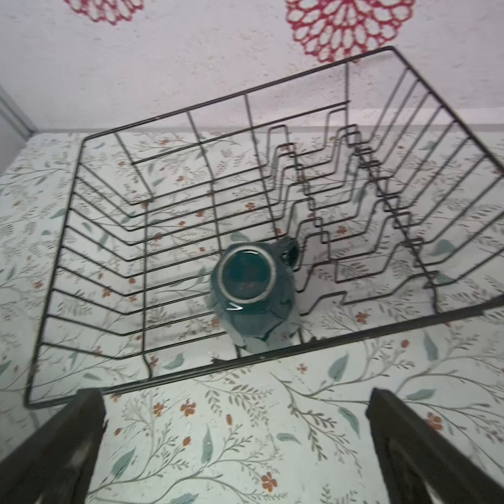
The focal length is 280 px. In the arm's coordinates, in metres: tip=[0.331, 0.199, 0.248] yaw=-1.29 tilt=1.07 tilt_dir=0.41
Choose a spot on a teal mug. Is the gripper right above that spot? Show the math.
Teal mug: pixel (253, 291)
Going straight down, the gripper lands at: (288, 431)
Gap right in the image: about -0.008 m
Gap up in the image: about 0.081 m
Image right, in the arm's axes = (cos(yaw), sin(yaw)) = (cos(-1.29), sin(-1.29)) = (0.277, -0.961)
Image up, in the arm's axes = (-sin(yaw), cos(yaw)) = (0.961, 0.277)
Move = gap right * image right + gap up * image up = -0.008 * (0.277, -0.961) + 0.081 * (0.961, 0.277) = (0.076, 0.030) m
Target = tip + move = (0.331, 0.199) + (0.076, 0.030) = (0.407, 0.229) m
Distance to move = sqrt(0.076^2 + 0.030^2) = 0.082 m
Lined up (within 0.02 m)? 0.082 >= 0.02, so no
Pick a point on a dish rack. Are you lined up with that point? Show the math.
Dish rack: pixel (407, 214)
Going straight down, the gripper lands at: (288, 431)
Gap right in the image: about 0.179 m
Gap up in the image: about 0.225 m
Image right, in the arm's axes = (cos(yaw), sin(yaw)) = (cos(-1.29), sin(-1.29)) = (0.277, -0.961)
Image up, in the arm's axes = (-sin(yaw), cos(yaw)) = (0.961, 0.277)
Move = gap right * image right + gap up * image up = 0.179 * (0.277, -0.961) + 0.225 * (0.961, 0.277) = (0.266, -0.110) m
Target = tip + move = (0.331, 0.199) + (0.266, -0.110) = (0.597, 0.089) m
Distance to move = sqrt(0.266^2 + (-0.110)^2) = 0.288 m
Lined up (within 0.02 m)? 0.288 >= 0.02, so no
